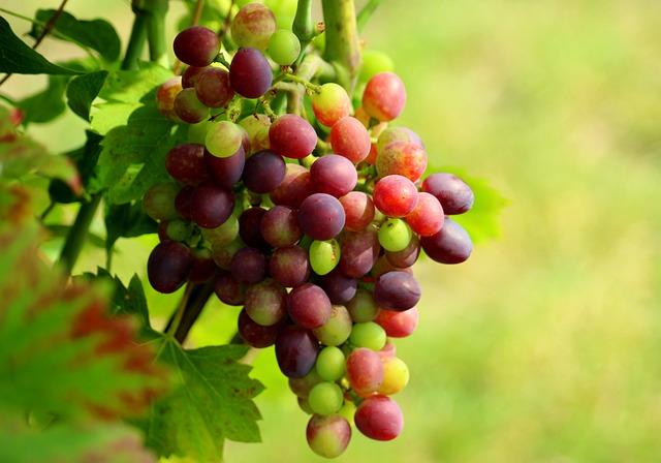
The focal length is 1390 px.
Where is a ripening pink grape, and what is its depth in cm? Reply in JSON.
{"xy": [402, 160], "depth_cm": 53.7}
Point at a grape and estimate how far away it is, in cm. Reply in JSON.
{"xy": [168, 266], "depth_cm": 54.1}
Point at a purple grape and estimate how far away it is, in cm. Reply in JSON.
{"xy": [250, 73], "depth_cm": 50.3}
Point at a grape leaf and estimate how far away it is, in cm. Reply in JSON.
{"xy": [82, 32], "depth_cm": 63.3}
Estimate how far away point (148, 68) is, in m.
0.59
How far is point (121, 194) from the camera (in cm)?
57.3
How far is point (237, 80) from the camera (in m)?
0.51
